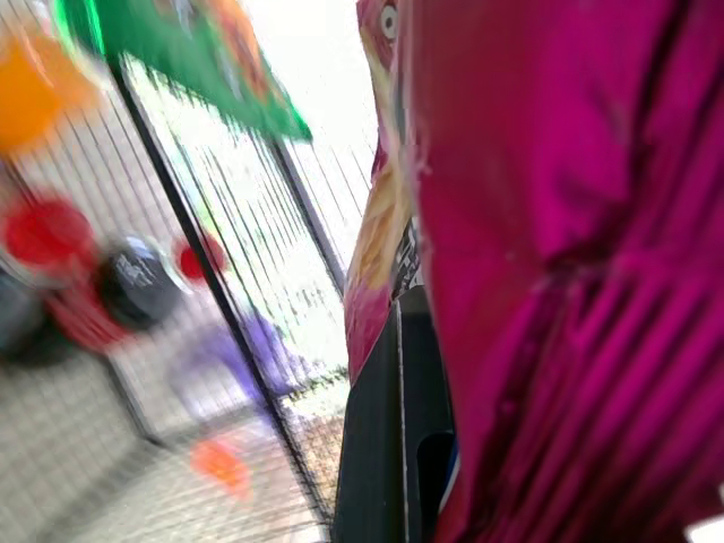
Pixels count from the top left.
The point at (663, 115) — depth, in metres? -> 0.046
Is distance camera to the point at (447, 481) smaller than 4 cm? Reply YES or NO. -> NO
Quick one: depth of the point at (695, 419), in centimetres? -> 4.6
